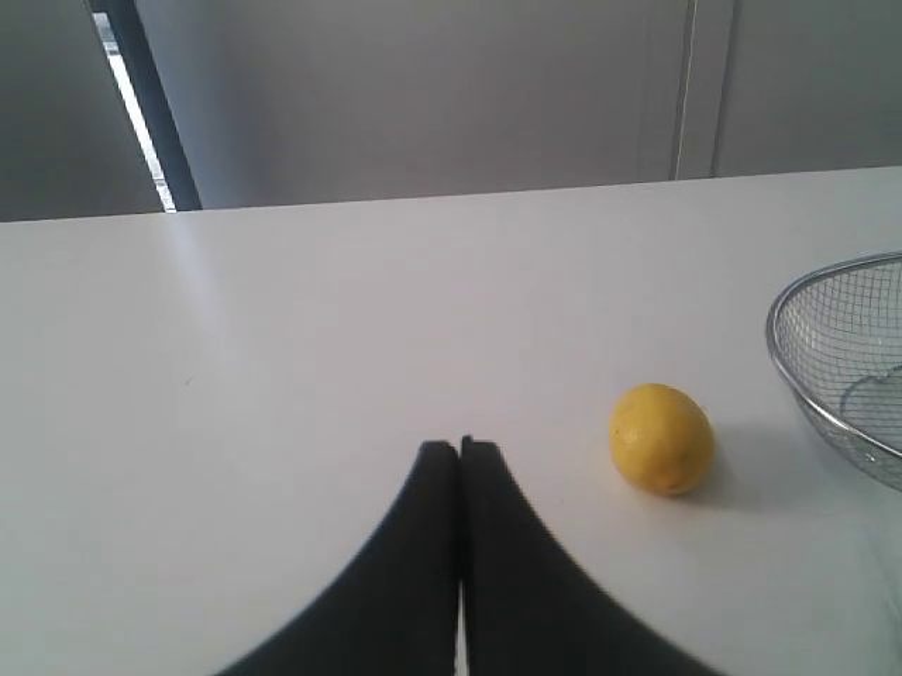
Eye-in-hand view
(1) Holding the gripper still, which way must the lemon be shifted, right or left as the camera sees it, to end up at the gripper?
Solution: left
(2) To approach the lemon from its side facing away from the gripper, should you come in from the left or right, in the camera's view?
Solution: right
